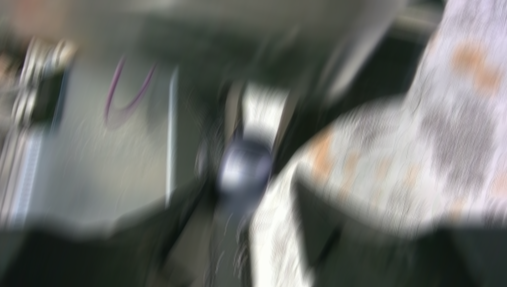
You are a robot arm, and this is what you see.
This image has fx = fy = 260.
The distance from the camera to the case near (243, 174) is thirteen centimetres.
